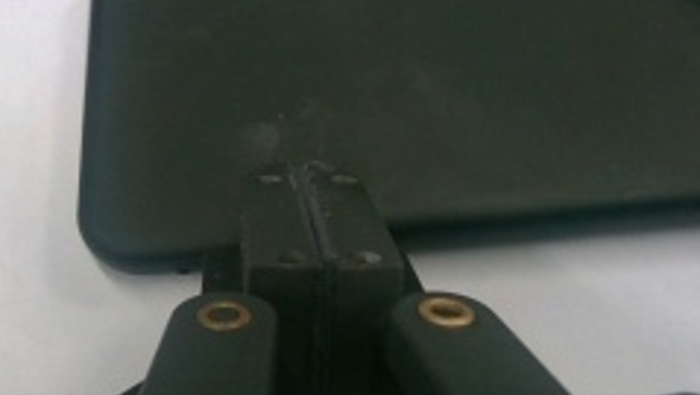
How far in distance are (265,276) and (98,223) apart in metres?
0.050

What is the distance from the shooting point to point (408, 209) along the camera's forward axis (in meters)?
0.104

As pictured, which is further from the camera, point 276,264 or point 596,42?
point 596,42

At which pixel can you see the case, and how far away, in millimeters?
[478, 68], 112 millimeters

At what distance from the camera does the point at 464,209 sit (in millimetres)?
104

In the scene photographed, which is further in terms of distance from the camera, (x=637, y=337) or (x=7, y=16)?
(x=7, y=16)

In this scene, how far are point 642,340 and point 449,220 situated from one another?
3.6 cm

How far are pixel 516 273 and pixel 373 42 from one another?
4.7 centimetres

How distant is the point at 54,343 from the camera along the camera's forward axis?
11.3 cm

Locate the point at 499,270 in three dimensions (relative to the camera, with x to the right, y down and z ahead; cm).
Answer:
(2.4, 1.2, 11.0)

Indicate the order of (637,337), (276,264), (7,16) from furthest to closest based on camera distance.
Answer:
(7,16)
(637,337)
(276,264)

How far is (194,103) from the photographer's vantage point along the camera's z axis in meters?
0.115

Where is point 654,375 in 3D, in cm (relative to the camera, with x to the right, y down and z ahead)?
(4.7, 2.8, 10.5)

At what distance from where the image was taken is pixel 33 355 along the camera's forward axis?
112 mm

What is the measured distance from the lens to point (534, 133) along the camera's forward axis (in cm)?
11.3

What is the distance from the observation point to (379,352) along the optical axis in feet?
0.248

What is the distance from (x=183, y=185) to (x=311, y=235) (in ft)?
0.121

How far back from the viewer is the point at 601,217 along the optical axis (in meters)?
0.111
